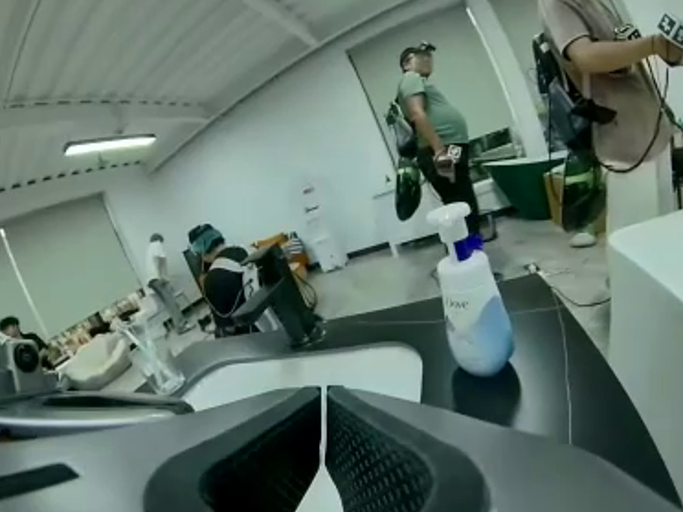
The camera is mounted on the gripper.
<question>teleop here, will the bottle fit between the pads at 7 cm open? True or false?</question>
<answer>True.</answer>
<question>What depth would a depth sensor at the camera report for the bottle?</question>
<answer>About 22.0 cm.</answer>
